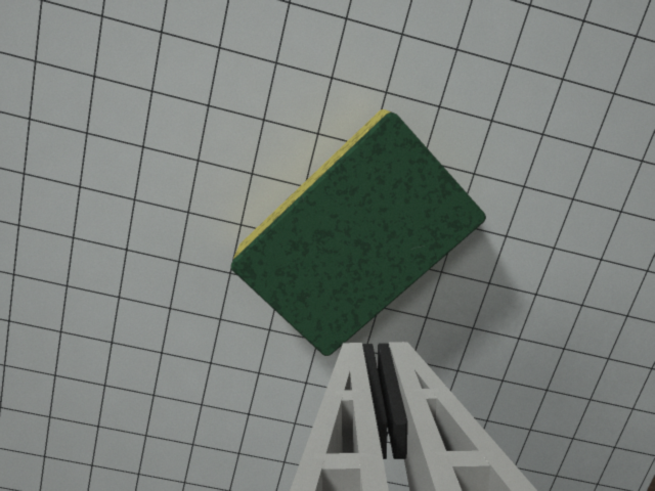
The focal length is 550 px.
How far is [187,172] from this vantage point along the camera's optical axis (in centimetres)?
23.5

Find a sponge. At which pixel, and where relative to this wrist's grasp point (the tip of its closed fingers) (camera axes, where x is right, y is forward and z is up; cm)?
(356, 233), offset (0.1, 9.3, 3.0)

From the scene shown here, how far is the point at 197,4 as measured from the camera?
21.6cm

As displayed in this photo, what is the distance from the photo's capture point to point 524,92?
9.04 inches

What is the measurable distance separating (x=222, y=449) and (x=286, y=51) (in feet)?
0.629

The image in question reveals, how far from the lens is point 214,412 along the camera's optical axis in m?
0.269

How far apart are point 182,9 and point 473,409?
22.5cm

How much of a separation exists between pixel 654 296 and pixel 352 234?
153mm

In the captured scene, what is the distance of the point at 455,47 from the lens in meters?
0.224

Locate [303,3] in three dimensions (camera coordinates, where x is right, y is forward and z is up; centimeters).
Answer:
(-0.9, 21.7, 9.6)

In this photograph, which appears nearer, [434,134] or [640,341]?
[434,134]

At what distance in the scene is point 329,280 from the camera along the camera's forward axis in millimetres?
221

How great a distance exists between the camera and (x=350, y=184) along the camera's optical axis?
209mm

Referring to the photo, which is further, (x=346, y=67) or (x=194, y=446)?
(x=194, y=446)

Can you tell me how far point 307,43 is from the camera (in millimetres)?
221

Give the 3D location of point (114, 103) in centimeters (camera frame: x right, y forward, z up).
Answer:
(-8.8, 22.6, 5.8)

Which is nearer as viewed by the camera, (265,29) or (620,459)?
(265,29)

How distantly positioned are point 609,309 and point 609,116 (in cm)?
9.0
